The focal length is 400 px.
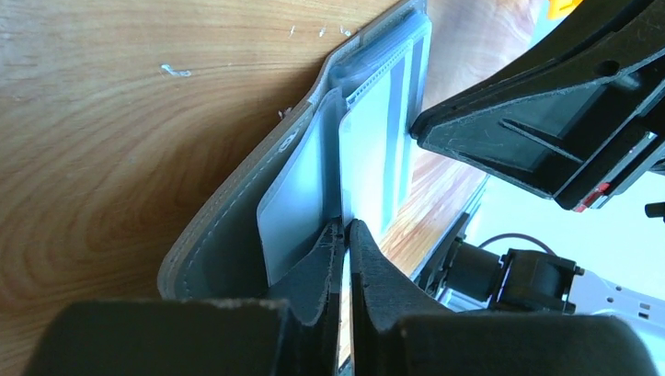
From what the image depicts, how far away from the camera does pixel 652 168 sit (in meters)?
0.213

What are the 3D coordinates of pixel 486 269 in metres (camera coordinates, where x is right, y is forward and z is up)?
(0.184, 0.468, -0.098)

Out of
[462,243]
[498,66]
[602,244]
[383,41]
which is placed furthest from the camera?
[602,244]

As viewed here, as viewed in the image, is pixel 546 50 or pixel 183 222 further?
pixel 546 50

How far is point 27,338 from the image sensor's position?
0.072 m

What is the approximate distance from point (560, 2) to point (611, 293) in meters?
0.325

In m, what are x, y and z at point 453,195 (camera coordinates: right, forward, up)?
(0.137, 0.443, -0.008)

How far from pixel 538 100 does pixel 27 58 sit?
17.3 centimetres

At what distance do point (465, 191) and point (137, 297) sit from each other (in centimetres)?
49.4

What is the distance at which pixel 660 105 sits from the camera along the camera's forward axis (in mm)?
169

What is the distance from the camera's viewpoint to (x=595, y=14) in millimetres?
169

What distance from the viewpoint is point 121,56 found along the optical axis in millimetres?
69

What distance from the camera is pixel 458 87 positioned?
0.292m

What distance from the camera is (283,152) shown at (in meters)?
0.103

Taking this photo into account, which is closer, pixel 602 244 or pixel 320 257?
pixel 320 257

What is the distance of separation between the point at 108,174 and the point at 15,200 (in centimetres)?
1.5

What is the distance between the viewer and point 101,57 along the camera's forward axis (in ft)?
0.217

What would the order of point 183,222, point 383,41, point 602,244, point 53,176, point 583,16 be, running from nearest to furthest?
point 53,176 → point 183,222 → point 383,41 → point 583,16 → point 602,244

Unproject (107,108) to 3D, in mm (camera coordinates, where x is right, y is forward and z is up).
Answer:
(-39, 70, 14)

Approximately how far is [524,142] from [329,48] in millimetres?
112

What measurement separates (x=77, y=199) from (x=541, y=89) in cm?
16.6

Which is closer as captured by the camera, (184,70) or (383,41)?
(184,70)

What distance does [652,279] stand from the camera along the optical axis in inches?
25.83
